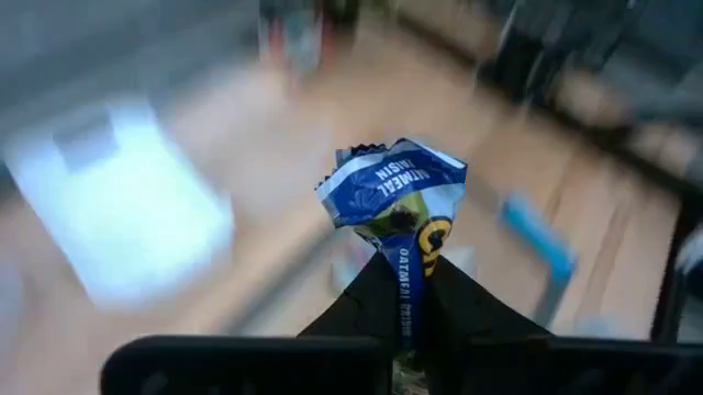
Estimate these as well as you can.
The camera depth at the point at (303, 209) is 487 mm.
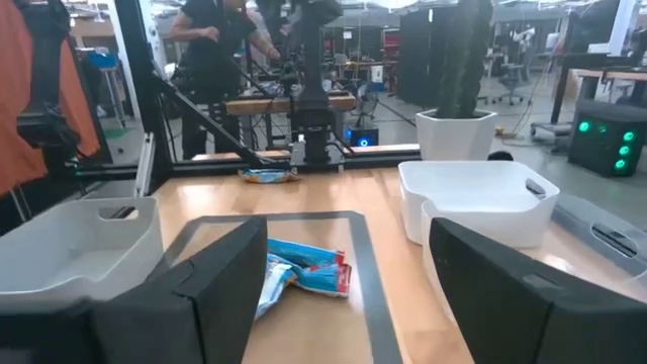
The camera depth at the grey tray at pixel (71, 243) is 454 mm.
